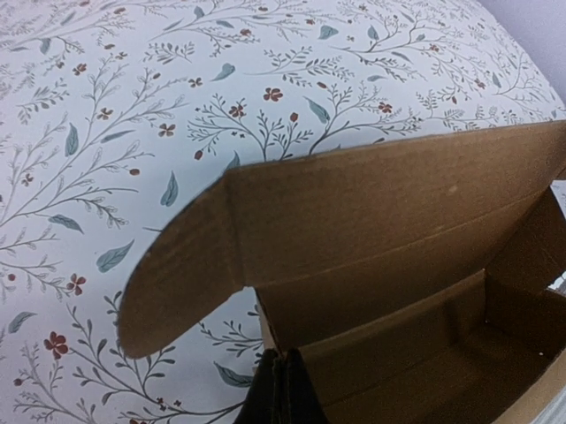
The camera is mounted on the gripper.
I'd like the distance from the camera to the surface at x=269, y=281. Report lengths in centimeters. 8.1 cm.
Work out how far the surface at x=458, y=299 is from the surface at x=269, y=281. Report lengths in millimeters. 159 mm.
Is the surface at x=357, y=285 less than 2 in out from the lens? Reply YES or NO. NO.
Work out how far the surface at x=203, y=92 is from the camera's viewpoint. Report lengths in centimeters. 23.7 cm.
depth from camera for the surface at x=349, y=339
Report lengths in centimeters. 16.0 cm.
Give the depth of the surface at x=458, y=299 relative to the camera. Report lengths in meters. 0.172 m.
